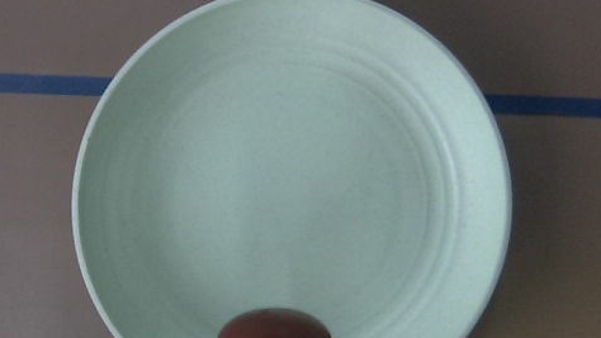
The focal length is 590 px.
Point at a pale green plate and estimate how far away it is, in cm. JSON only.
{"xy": [293, 150], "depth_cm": 28.7}
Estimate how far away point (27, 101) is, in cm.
29.1
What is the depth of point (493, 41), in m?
0.293
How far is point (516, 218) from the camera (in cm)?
29.3
